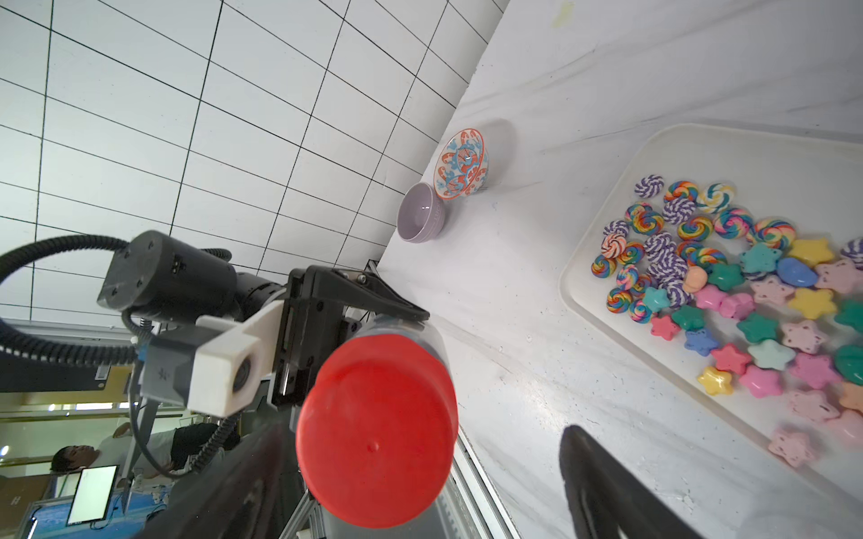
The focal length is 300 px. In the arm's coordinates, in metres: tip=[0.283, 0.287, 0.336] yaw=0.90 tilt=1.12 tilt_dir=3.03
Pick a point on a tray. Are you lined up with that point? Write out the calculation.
Tray: at (700, 153)
Where the gripper would land if lowered straight down: (665, 422)
Error right in the image ≈ 0.094 m
Error up in the image ≈ 0.237 m
Image right, in the arm's axes = (cos(yaw), sin(yaw)) = (cos(0.90), sin(0.90)) = (0.622, 0.783)
Image up, in the arm's axes = (-sin(yaw), cos(yaw)) = (-0.783, 0.622)
Move = error right * image right + error up * image up = 0.094 * (0.622, 0.783) + 0.237 * (-0.783, 0.622) = (-0.127, 0.221) m
New position = tip + move = (0.283, 0.287) + (-0.127, 0.221) = (0.156, 0.508) m
Distance to move = sqrt((-0.127)^2 + 0.221^2) = 0.255 m
Lined up (within 0.02 m)? 0.255 >= 0.02, so no
